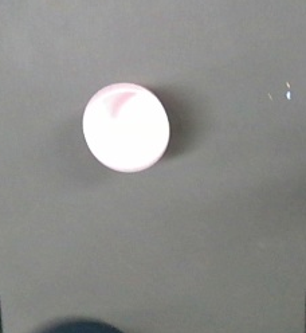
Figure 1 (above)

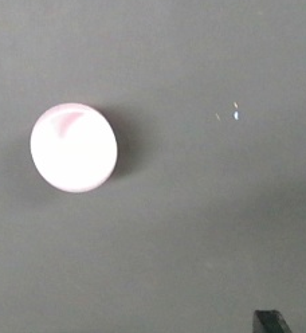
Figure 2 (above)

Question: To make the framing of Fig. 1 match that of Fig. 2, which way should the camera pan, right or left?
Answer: right

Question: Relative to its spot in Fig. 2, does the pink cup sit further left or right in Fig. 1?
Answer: right

